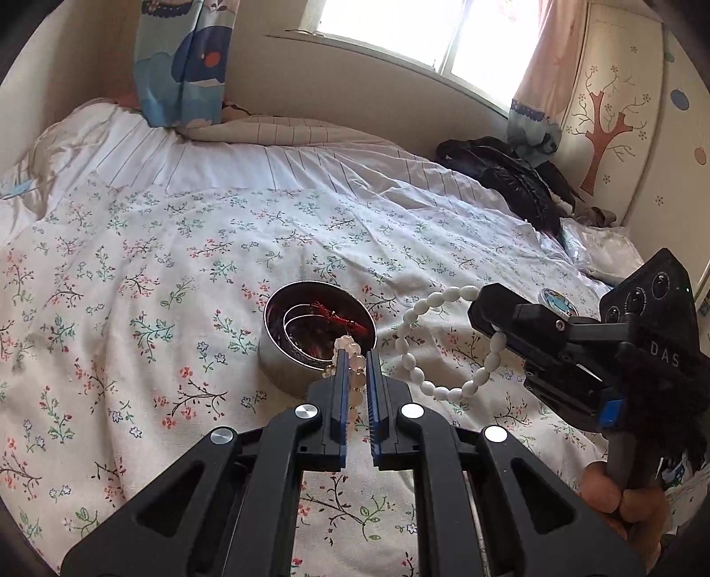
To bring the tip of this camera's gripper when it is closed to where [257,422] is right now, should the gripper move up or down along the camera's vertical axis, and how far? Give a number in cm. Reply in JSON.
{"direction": "down", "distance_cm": 6.6}

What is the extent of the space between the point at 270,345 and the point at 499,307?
0.16 m

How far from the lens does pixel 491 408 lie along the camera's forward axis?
235mm

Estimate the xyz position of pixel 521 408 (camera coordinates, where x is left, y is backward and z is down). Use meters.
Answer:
(-0.190, -0.243, 0.133)

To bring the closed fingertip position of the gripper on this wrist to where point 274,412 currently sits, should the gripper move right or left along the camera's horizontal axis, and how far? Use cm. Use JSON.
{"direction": "left", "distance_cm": 6.1}

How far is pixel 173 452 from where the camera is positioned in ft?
0.43

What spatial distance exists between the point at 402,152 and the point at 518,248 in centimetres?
48.7

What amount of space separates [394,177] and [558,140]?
1086mm

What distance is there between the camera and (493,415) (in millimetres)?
232

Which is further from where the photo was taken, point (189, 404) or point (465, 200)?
point (465, 200)

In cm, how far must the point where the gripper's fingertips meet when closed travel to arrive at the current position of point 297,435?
6.3

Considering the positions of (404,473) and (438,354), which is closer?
(404,473)

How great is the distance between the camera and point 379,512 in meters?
0.14

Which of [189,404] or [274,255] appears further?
[274,255]

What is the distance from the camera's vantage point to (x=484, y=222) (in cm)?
66.7

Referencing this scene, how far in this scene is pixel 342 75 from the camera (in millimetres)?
814

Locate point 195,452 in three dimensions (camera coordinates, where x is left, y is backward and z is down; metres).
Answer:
(0.044, -0.057, 0.045)

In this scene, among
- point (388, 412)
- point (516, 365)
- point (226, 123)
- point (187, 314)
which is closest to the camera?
point (388, 412)

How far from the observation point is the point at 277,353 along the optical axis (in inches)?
7.71

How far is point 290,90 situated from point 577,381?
3.645 ft

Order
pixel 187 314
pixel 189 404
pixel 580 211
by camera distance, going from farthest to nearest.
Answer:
pixel 580 211, pixel 187 314, pixel 189 404

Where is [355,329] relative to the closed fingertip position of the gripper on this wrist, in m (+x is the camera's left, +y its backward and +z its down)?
(-0.003, -0.115, 0.002)

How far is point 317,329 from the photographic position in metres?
0.26

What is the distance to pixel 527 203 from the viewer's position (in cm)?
79.6

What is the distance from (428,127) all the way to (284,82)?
645 mm

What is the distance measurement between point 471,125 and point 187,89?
1204 mm

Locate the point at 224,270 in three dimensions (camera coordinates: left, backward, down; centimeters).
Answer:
(14.2, -28.1, -2.0)
